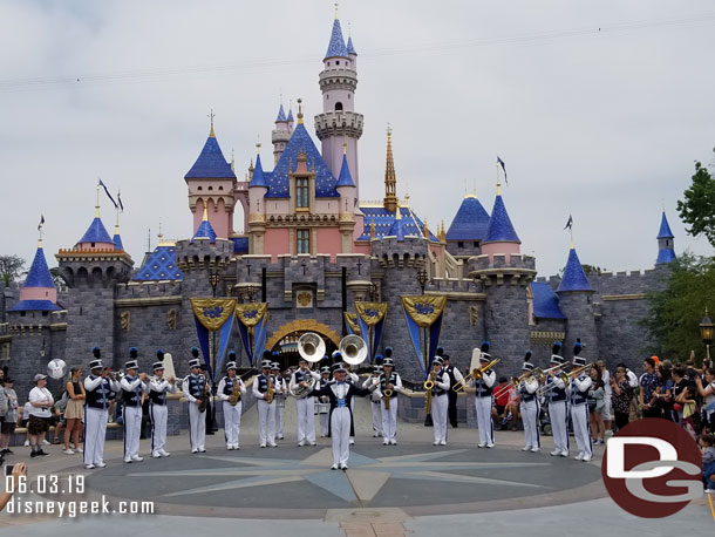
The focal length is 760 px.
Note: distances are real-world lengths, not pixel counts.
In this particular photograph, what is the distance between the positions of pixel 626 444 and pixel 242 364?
24.7 m

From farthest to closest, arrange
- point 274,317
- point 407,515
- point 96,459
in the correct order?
1. point 274,317
2. point 96,459
3. point 407,515

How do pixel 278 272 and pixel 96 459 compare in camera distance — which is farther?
pixel 278 272

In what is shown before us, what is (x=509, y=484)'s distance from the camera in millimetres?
9609

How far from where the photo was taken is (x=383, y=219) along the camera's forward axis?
4319cm

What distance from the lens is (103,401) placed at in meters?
12.2

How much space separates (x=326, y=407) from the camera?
1708 cm

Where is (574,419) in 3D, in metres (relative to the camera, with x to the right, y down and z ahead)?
(3.42, 2.37, 11.99)

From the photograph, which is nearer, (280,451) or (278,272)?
(280,451)

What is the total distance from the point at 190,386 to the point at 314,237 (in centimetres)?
2170

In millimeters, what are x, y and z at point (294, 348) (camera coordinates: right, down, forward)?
(-2643, 3383, 32156)

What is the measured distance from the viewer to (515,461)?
11.8 meters

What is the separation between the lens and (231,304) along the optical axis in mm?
20531

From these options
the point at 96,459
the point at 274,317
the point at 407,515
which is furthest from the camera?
the point at 274,317

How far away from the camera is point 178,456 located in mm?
13156

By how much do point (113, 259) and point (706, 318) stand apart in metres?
25.6

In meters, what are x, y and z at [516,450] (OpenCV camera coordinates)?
(2.77, 3.18, 13.31)

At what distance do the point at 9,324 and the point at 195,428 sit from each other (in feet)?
90.0

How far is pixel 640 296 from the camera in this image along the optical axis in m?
40.7

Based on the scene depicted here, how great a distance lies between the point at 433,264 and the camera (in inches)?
1567

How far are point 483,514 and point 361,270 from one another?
24.6 m

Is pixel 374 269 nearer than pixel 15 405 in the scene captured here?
No

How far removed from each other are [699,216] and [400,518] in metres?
23.4
